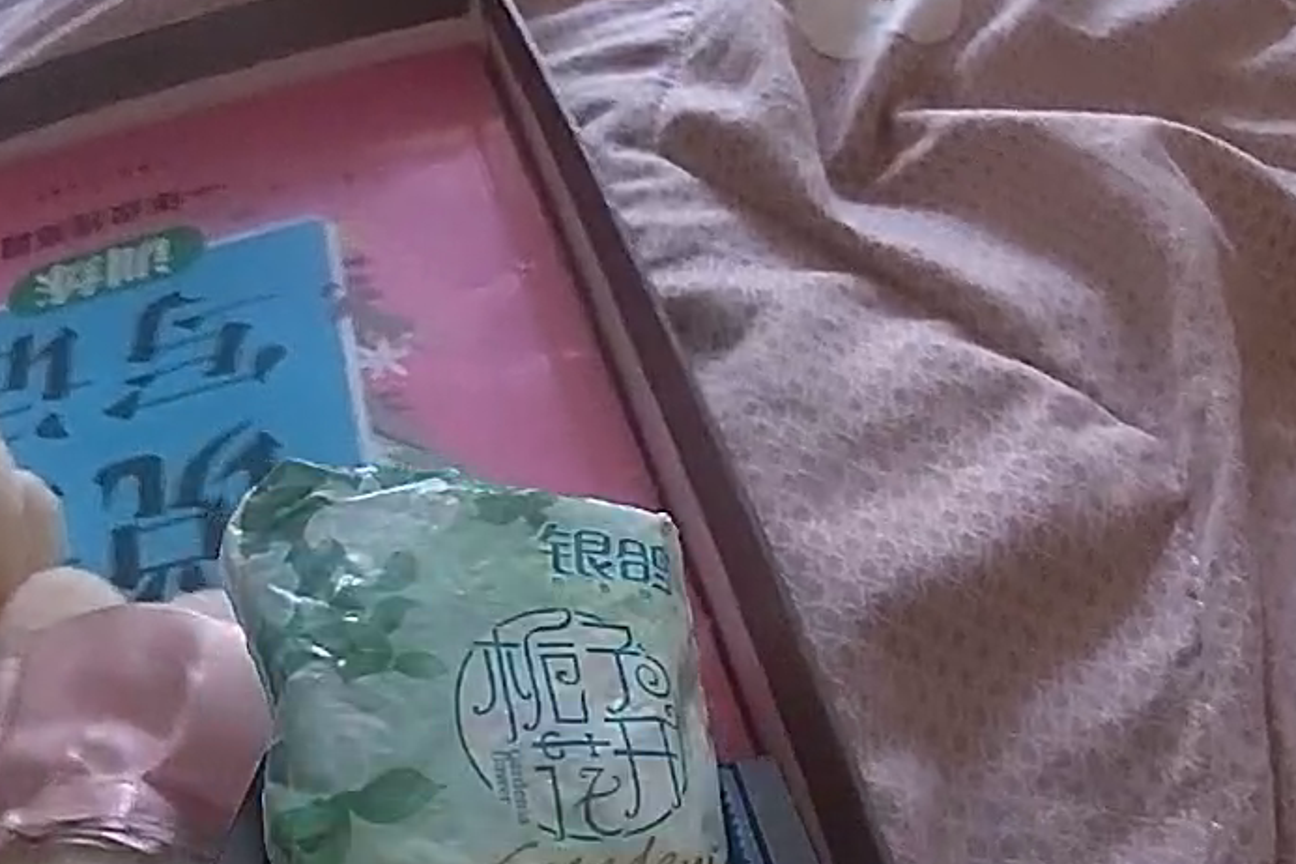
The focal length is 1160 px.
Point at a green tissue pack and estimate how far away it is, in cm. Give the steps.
Location: (494, 771)
Endpoints: (271, 851), (718, 811)
Span in the image = √((718 − 271)² + (851 − 811)²) = 449 px
Actual span ≈ 4.1 cm
Depth = focal length × actual span ÷ span in the image = 1160 × 4.1 ÷ 449 = 10.6 cm
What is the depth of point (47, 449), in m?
0.226
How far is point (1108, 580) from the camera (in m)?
0.170
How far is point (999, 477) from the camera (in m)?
0.179
